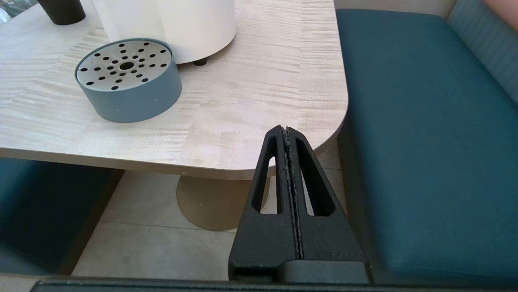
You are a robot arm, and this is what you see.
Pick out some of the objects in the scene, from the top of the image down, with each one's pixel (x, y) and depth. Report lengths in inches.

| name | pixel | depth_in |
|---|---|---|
| white cylindrical appliance | [194, 30] | 14.4 |
| blue round container | [133, 80] | 12.3 |
| teal bench seat | [428, 139] | 27.4 |
| teal bench seat | [49, 212] | 30.4 |

